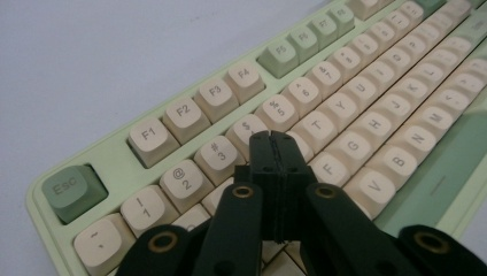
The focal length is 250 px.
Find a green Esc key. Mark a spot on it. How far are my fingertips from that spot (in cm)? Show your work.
Where the fingertips would meet: at (264, 154), depth ≈ 11.4 cm
Green Esc key: at (74, 190), depth ≈ 9.9 cm
Ahead = object depth - fingertip depth = 9.9 - 11.4 = -1.5 cm
Right of the fingertips ≈ -7.7 cm
Down from the fingertips ≈ 1.3 cm
Total distance = sqrt(ahead^2 + right^2 + down^2) = sqrt((-1.5)^2 + (-7.7)^2 + 1.3^2) = 8.0 cm
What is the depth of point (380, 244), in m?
0.050
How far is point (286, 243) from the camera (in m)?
0.087
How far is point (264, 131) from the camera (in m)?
0.112
